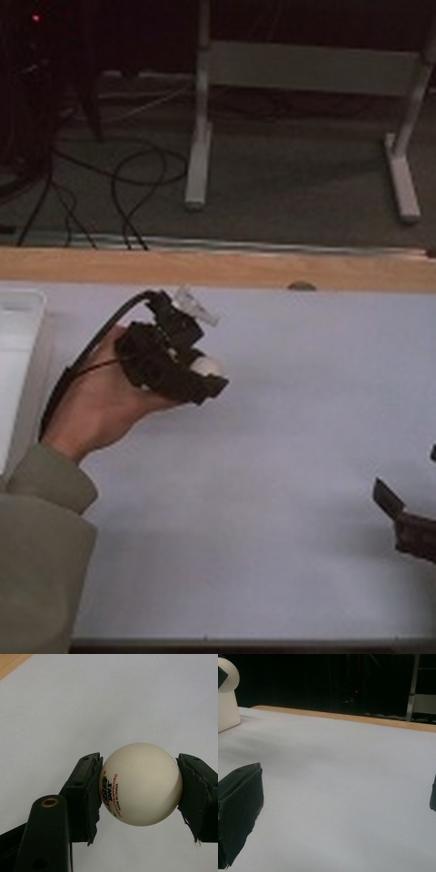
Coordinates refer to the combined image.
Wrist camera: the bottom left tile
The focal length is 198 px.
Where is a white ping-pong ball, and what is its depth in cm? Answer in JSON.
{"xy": [140, 785], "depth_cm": 7.2}
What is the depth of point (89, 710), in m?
0.280
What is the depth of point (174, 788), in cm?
7.6
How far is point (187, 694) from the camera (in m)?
0.296
